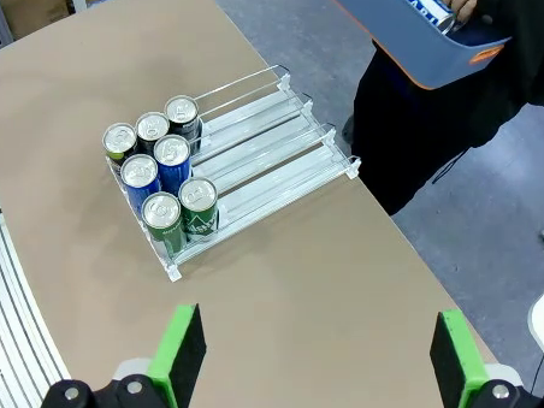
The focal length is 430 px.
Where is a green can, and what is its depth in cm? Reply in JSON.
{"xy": [197, 193], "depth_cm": 56.5}
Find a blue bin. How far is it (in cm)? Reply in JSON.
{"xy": [436, 59], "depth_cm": 56.0}
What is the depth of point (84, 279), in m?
0.61
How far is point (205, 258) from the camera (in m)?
0.67
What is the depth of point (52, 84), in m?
0.75
